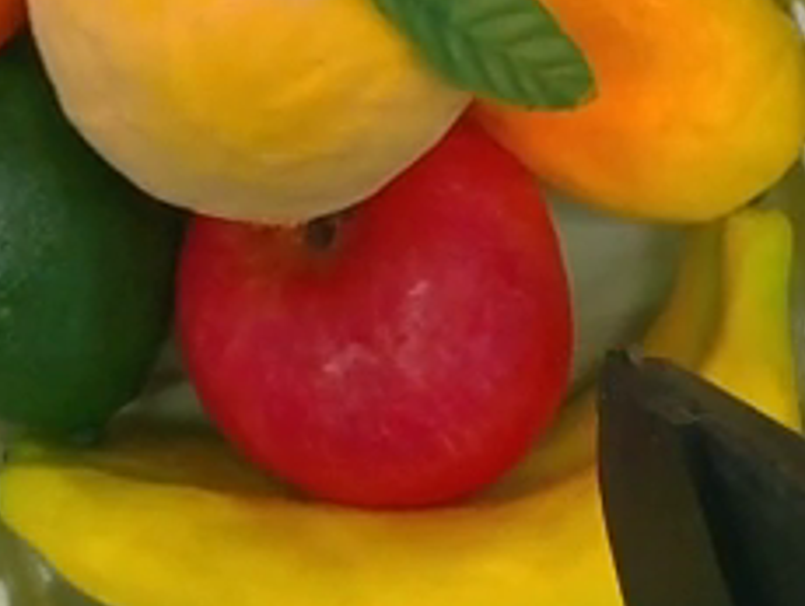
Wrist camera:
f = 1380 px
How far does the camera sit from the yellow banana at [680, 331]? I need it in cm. 27.8
